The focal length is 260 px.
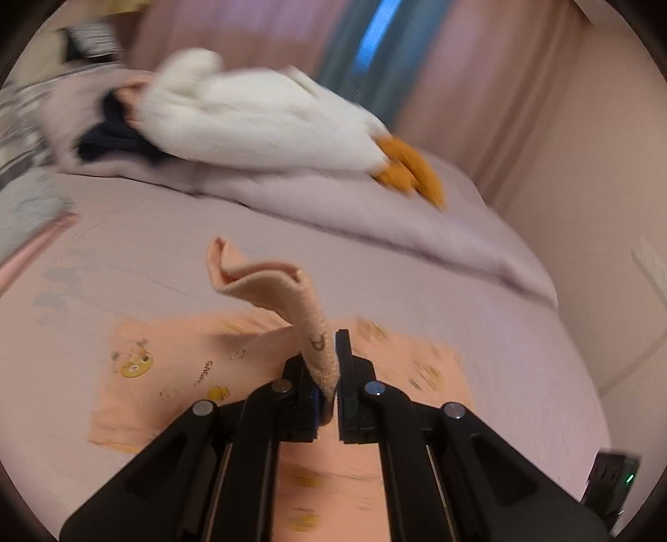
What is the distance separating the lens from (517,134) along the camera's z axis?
39.67 inches

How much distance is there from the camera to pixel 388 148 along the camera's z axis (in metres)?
0.571

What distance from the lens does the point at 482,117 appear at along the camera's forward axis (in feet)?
3.314

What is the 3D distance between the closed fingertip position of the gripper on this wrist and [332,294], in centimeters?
22.8

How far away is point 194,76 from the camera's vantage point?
28.0 cm

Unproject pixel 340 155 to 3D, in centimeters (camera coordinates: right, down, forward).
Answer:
(1.1, -22.7, 46.2)

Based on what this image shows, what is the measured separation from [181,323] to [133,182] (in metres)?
0.374

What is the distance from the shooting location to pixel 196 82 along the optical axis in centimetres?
29.0

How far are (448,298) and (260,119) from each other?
0.451m

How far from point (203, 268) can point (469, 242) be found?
52.1 cm

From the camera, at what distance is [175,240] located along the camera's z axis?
32.2 centimetres

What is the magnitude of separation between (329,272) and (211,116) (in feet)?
1.011

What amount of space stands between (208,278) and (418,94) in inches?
48.08

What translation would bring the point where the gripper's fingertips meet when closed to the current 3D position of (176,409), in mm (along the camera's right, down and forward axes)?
(-129, 77, 27)

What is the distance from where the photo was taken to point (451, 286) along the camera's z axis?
1.592 ft

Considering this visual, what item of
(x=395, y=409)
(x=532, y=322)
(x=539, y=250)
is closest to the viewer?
(x=395, y=409)

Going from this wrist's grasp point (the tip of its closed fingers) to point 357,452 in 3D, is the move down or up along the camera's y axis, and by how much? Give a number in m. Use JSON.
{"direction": "down", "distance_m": 0.138}

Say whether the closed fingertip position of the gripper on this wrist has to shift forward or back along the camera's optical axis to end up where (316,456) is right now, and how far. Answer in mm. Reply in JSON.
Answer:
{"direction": "forward", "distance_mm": 56}

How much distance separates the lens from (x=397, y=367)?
0.292m

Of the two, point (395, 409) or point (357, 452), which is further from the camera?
point (357, 452)

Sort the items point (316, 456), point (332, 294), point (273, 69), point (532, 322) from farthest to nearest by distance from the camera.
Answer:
point (273, 69), point (532, 322), point (332, 294), point (316, 456)

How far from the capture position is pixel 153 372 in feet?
0.585

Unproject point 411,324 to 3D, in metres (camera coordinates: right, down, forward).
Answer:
(0.114, 0.079, 0.364)

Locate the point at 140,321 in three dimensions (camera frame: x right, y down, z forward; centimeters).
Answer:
(-21.2, 5.3, 21.6)

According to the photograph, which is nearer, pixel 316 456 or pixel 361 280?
pixel 316 456

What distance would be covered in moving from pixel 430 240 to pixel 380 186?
0.180 metres

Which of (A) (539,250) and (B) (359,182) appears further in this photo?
(A) (539,250)
